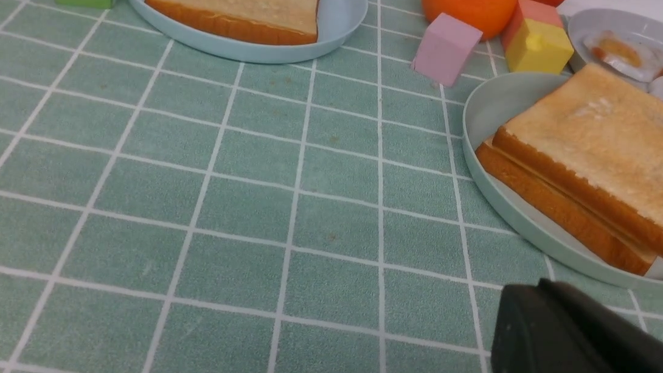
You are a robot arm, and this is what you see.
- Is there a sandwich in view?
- yes
